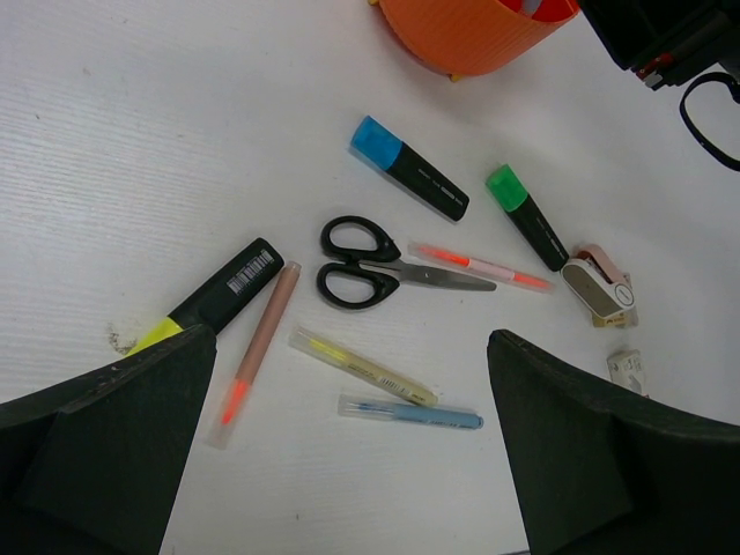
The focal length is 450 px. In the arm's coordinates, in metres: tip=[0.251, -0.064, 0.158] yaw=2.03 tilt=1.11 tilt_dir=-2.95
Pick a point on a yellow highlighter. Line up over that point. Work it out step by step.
Yellow highlighter: pixel (304, 340)
Where the gripper would land: (243, 345)
Offset right in the picture ≈ 0.038 m
Offset up in the picture ≈ 0.004 m
Picture right, in the arm's axes = (cos(yaw), sin(yaw)) = (cos(2.03), sin(2.03)) = (-0.443, 0.896)
Picture up, in the arm's axes = (-sin(yaw), cos(yaw)) = (-0.896, -0.443)
Move = offset right · picture right + offset up · picture up = 0.038 · (-0.443, 0.896) + 0.004 · (-0.896, -0.443) = (-0.020, 0.032) m
New position = tip + move = (0.251, -0.064) + (-0.020, 0.032) = (0.231, -0.032) m
Distance to move = √((-0.020)² + 0.032²) = 0.038 m
Lined up before the move (within 0.02 m)? 0.038 ≥ 0.02, so no
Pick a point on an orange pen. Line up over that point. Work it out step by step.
Orange pen: pixel (430, 253)
Where the gripper would land: (243, 345)
Offset right in the picture ≈ 0.137 m
Offset up in the picture ≈ 0.073 m
Picture right, in the arm's axes = (cos(yaw), sin(yaw)) = (cos(2.03), sin(2.03)) = (-0.443, 0.896)
Picture up, in the arm's axes = (-sin(yaw), cos(yaw)) = (-0.896, -0.443)
Move = offset right · picture right + offset up · picture up = 0.137 · (-0.443, 0.896) + 0.073 · (-0.896, -0.443) = (-0.126, 0.090) m
New position = tip + move = (0.251, -0.064) + (-0.126, 0.090) = (0.125, 0.026) m
Distance to move = √((-0.126)² + 0.090²) = 0.155 m
Lined up before the move (within 0.02 m)? 0.155 ≥ 0.02, so no
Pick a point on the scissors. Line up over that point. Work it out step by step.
Scissors: pixel (386, 254)
Where the gripper would land: (243, 345)
Offset right in the picture ≈ 0.095 m
Offset up in the picture ≈ 0.066 m
Picture right, in the arm's axes = (cos(yaw), sin(yaw)) = (cos(2.03), sin(2.03)) = (-0.443, 0.896)
Picture up, in the arm's axes = (-sin(yaw), cos(yaw)) = (-0.896, -0.443)
Move = offset right · picture right + offset up · picture up = 0.095 · (-0.443, 0.896) + 0.066 · (-0.896, -0.443) = (-0.101, 0.056) m
New position = tip + move = (0.251, -0.064) + (-0.101, 0.056) = (0.150, -0.008) m
Distance to move = √((-0.101)² + 0.056²) = 0.115 m
Lined up before the move (within 0.02 m)? 0.115 ≥ 0.02, so no
